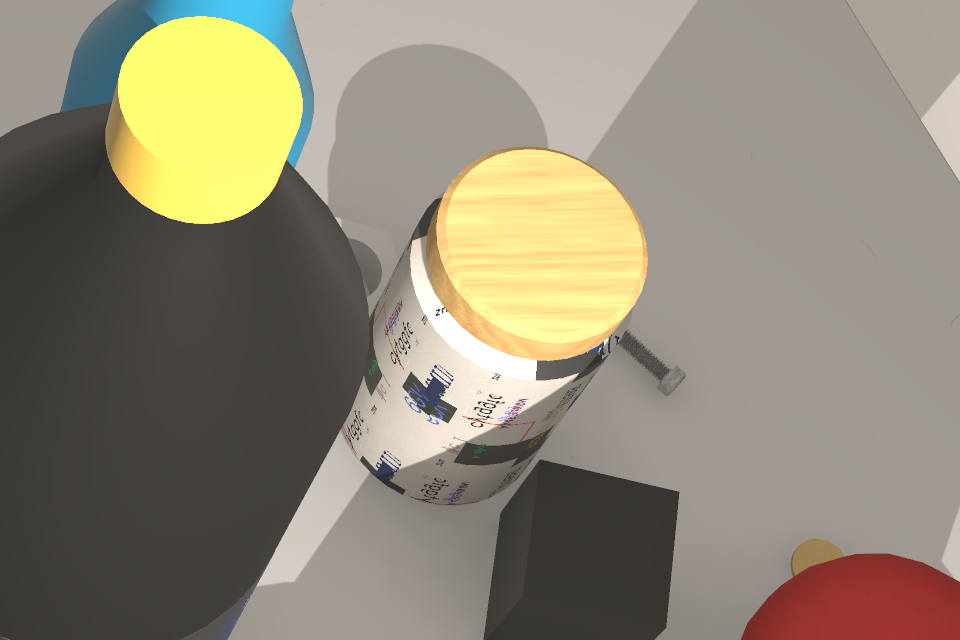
So how far away from us is the cube seen at (582, 558) in this picture? Answer: 678 millimetres
So how far away from us is the jar seen at (495, 323) in this picture? Answer: 619 millimetres
So how far away from us is the bolt seen at (653, 364) in this picture? Answer: 752 millimetres
So how far away from us is the bottle seen at (165, 343) in this picture? Answer: 421 millimetres
So how far away from us is the surface at (853, 100) in this picture? Answer: 824 millimetres
